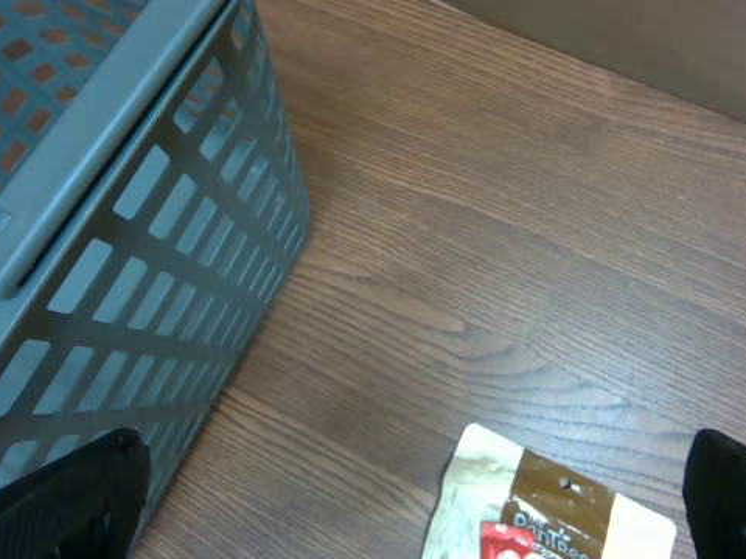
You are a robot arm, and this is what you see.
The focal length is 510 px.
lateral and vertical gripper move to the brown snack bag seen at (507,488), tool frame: right 6.7 cm, down 20.8 cm
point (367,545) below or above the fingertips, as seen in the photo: below
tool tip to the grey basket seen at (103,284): 14.6 cm
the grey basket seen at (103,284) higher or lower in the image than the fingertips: higher
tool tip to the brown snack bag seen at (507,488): 28.2 cm
